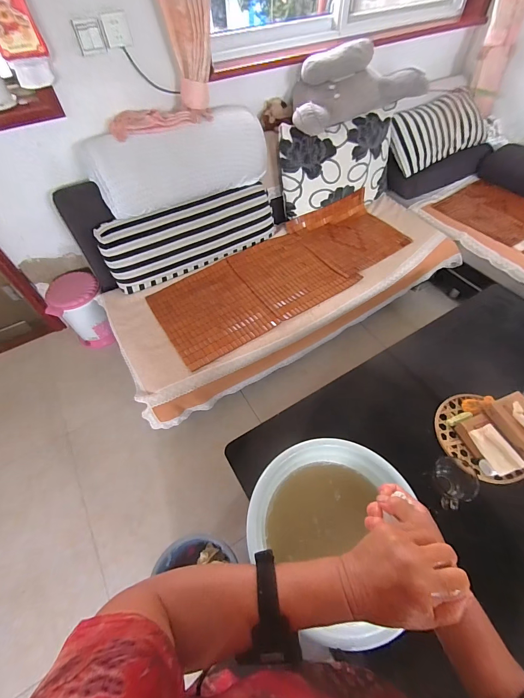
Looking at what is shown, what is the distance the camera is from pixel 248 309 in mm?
1346

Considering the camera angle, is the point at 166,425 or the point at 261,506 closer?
the point at 261,506

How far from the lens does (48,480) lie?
4.224 feet

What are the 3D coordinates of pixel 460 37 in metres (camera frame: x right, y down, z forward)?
(1.156, -1.815, 1.803)

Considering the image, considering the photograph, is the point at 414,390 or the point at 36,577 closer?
the point at 414,390

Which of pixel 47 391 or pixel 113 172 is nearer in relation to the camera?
pixel 113 172

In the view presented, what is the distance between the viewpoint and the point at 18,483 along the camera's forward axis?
1270 millimetres

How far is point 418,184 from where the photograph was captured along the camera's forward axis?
176.9 centimetres

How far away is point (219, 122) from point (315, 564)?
1.529 metres

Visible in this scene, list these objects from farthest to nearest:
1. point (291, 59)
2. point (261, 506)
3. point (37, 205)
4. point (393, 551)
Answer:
point (291, 59), point (37, 205), point (261, 506), point (393, 551)

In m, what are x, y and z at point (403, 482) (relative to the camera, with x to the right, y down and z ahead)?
(0.328, 0.311, 0.717)

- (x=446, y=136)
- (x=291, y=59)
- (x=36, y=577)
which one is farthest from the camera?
(x=446, y=136)

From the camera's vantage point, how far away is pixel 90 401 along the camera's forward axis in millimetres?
1477

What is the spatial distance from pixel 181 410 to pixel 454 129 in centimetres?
214.3

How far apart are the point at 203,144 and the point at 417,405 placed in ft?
4.226

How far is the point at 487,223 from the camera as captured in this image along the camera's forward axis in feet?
5.433

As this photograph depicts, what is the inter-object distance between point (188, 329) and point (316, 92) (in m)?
1.245

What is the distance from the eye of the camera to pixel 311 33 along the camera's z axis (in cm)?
158.6

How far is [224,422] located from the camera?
53.66 inches

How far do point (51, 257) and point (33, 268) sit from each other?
4.36 inches

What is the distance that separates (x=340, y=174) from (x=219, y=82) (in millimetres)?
669

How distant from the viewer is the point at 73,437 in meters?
1.396

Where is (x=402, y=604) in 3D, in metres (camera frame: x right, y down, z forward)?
(0.131, 0.239, 0.289)
